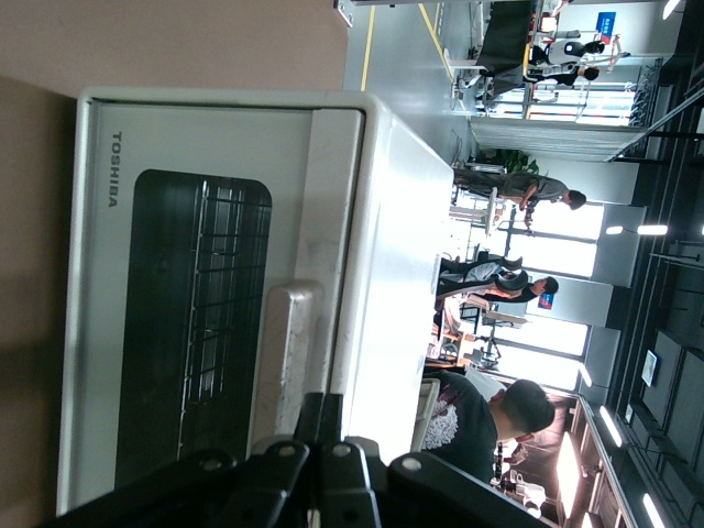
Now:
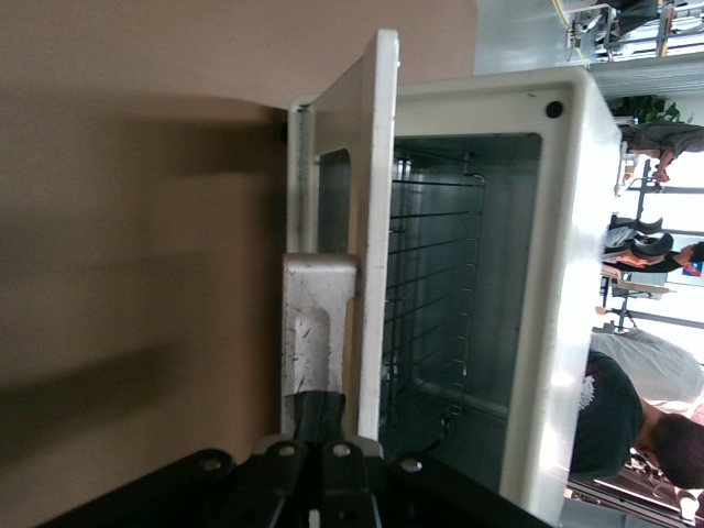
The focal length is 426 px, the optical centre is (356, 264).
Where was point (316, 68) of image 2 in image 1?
[137, 62]
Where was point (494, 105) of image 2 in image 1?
[289, 120]
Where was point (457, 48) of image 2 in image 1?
[324, 74]
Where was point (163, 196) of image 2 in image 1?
out of view
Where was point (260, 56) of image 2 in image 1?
[47, 31]
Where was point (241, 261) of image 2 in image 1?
[3, 276]
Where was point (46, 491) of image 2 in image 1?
out of view
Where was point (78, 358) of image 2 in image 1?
out of view
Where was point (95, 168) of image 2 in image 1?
out of view
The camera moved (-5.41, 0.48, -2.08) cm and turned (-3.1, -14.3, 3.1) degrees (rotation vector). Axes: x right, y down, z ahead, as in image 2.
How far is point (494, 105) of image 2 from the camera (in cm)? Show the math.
Same point in image 1: (289, 120)
Lens distortion: small
With the camera's turn undone = (289, 120) rotated by (3.1, 14.3, -3.1) degrees = (387, 96)
Shift in x = 387 - 494 = -107 px
Pixels from centre = 387 - 356 = 31 px
Depth = (focal length × move right - pixels from centre × move ahead) / shift = (426 × (-5.41) - 31 × (-2.08)) / (-107) = (-2304.66 - (-64.48)) / (-107) = -2240.18 / (-107) = 20.9 cm
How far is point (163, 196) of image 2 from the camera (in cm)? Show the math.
Same point in image 1: out of view, so can't triangulate
Depth ≈ 24.8 cm
